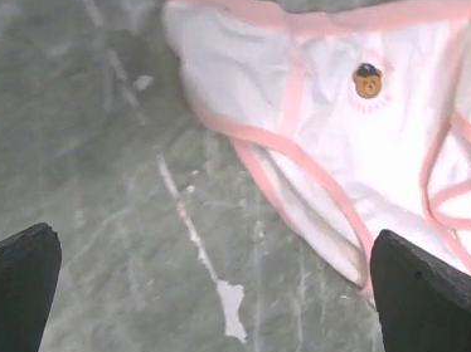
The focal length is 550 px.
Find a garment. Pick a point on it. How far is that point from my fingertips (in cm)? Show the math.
Where the fingertips would meet: pixel (211, 237), depth ≈ 14.9 cm
Garment: pixel (359, 99), depth ≈ 33.5 cm
Forward = object depth - fingertip depth = 33.5 - 14.9 = 18.6 cm
Right of the fingertips ≈ 8.3 cm
Down from the fingertips ≈ -6.3 cm
Distance = √(forward² + right² + down²) = √(18.6² + 8.3² + (-6.3)²) = 21.3 cm
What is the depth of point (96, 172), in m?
0.27
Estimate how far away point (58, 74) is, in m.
0.26
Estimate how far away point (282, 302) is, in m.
0.31
